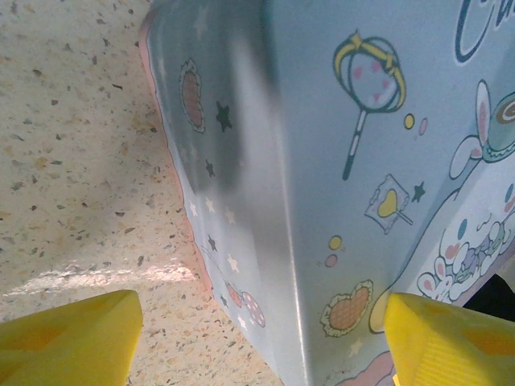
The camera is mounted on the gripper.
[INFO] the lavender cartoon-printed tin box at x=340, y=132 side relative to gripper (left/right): right
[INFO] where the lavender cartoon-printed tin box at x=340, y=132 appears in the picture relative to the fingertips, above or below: above
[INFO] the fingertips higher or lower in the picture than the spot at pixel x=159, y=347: higher
